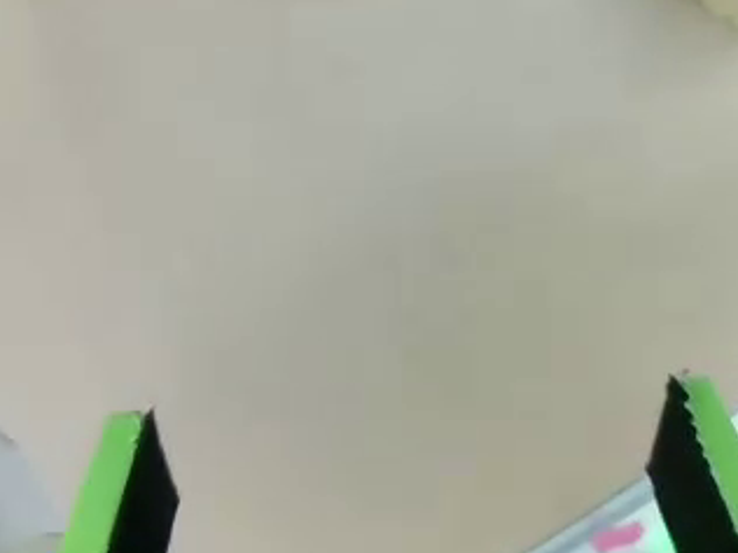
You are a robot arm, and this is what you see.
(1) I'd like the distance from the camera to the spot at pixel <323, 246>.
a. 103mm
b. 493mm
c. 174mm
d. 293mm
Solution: b. 493mm
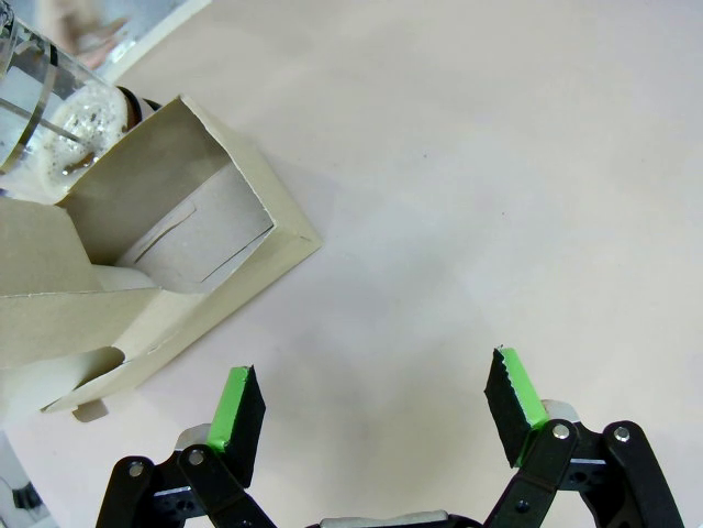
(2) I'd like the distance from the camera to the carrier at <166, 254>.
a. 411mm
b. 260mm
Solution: b. 260mm
